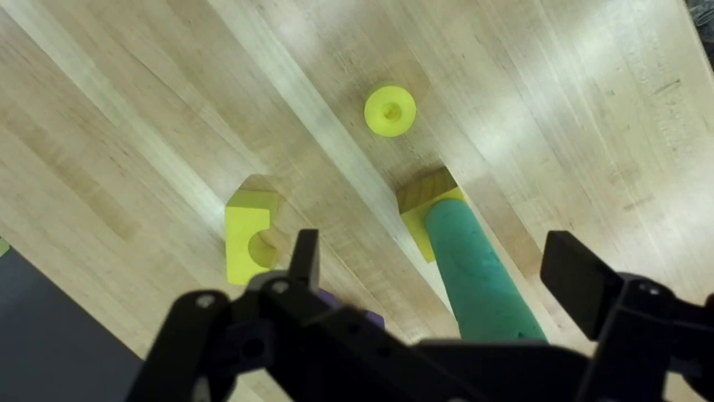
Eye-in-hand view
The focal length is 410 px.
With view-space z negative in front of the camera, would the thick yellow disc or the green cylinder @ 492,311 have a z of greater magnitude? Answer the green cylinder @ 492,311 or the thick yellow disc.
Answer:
The thick yellow disc.
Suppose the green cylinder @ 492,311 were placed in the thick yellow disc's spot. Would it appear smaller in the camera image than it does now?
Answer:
Yes.
